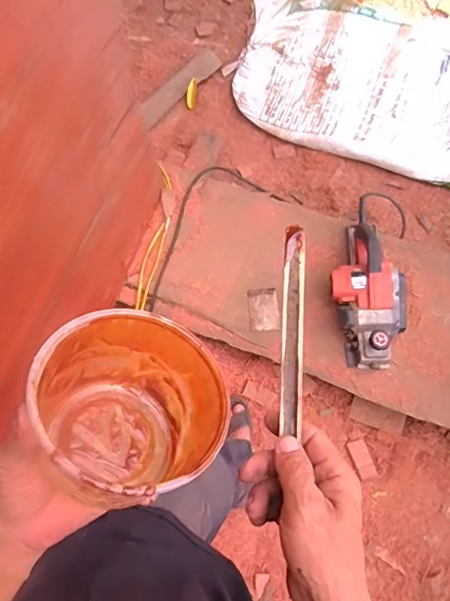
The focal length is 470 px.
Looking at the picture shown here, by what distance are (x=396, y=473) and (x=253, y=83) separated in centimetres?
122.7

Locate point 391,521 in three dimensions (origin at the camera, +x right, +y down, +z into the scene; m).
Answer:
(0.424, 0.562, 1.194)

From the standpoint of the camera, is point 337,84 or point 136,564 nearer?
point 136,564

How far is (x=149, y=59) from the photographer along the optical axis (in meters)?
1.60

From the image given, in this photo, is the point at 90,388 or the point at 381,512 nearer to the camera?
the point at 90,388

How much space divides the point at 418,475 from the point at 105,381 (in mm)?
1115

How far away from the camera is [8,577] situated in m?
0.33

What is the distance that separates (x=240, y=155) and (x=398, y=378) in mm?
836

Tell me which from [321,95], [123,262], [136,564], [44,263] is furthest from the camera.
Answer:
[321,95]

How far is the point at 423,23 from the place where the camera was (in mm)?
1492

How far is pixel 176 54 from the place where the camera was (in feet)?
5.27

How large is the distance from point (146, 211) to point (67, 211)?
0.37m

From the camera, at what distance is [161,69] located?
62.55 inches

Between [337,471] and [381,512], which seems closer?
[337,471]

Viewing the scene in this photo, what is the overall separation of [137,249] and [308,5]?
999 mm

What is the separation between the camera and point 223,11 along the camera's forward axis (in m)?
1.65

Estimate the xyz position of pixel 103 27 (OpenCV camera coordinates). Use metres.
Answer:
(-0.209, -0.471, 0.809)

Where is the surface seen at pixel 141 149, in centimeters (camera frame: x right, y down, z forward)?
(-19.9, -36.0, 112.1)

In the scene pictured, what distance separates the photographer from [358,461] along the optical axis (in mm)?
1209

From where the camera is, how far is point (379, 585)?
113.9 centimetres

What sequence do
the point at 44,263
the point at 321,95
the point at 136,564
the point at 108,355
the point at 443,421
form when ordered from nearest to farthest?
the point at 108,355 → the point at 136,564 → the point at 44,263 → the point at 443,421 → the point at 321,95

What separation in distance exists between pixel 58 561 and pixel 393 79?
1530 mm

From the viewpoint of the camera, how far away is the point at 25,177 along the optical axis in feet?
2.44
